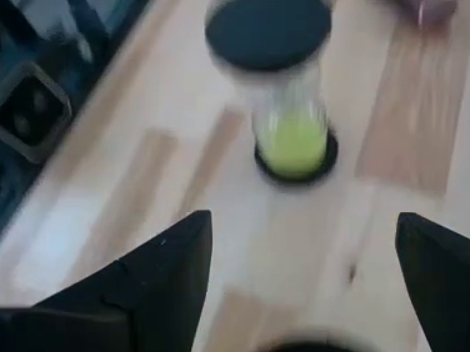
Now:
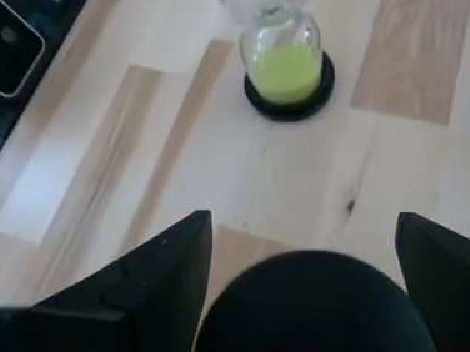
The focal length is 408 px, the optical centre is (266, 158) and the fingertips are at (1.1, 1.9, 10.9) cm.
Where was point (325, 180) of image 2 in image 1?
[328, 248]
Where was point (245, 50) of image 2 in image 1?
[257, 124]
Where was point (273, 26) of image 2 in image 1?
[283, 107]
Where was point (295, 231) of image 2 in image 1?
[299, 294]
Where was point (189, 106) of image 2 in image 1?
[202, 171]
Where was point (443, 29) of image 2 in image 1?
[439, 106]
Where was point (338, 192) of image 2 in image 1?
[339, 260]
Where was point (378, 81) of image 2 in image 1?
[378, 155]
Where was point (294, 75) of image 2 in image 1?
[301, 149]
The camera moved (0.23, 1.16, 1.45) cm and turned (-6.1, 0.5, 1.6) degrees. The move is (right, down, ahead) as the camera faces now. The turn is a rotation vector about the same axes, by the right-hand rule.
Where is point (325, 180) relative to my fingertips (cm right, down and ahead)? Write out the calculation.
Same point in image 1: (328, 248)
Lens distortion: small
With the camera's turn undone = (328, 248) rotated by (6.1, -0.5, -1.6) degrees = (325, 202)
Parallax in y = 202 - 180 = 22 px
Pixels from centre = 202 - 158 = 44 px
Depth = (focal length × move down - pixels from centre × move ahead) / parallax = (408 × 1.16 - 44 × 1.45) / 22 = (473.28 - 63.8) / 22 = 409.48 / 22 = 18.6 cm
Right of the camera = (x - centre x) × depth / focal length = (325 - 266) × 18.6 / 408 = 2.7 cm
Down from the camera = (y - centre y) × depth / focal length = (180 - 158) × 18.6 / 408 = 1.0 cm
From the fingertips = (right, down, depth) - fingertips = (2.7, 1.0, 18.6) - (1.1, 1.9, 10.9) = (1.6, -0.9, 7.7) cm
Would the fingertips close on that exact spot? no
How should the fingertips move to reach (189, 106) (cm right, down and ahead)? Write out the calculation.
Same point in image 1: (202, 171)
Lens distortion: small
With the camera's turn undone = (202, 171) rotated by (6.1, -0.5, -1.6) degrees = (198, 129)
Parallax in y = 129 - 106 = 23 px
Pixels from centre = 129 - 158 = -29 px
Depth = (focal length × move down - pixels from centre × move ahead) / parallax = (408 × 1.16 - (-29) × 1.45) / 23 = (473.28 - (-42.05)) / 23 = 515.33 / 23 = 22.4 cm
Right of the camera = (x - centre x) × depth / focal length = (189 - 266) × 22.4 / 408 = -4.2 cm
Down from the camera = (y - centre y) × depth / focal length = (106 - 158) × 22.4 / 408 = -2.9 cm
From the fingertips = (right, down, depth) - fingertips = (-4.2, -2.9, 22.4) - (1.1, 1.9, 10.9) = (-5.3, -4.8, 11.5) cm
Would the fingertips close on that exact spot? no
